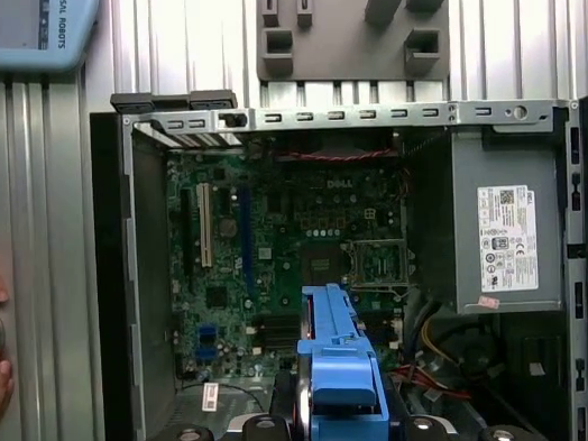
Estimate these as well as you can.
the point at 421,136 camera depth ... 37.1 cm
the point at 377,191 camera depth ... 46.1 cm
the point at 242,393 camera depth ... 46.7 cm
the point at 107,404 camera depth ... 31.3 cm
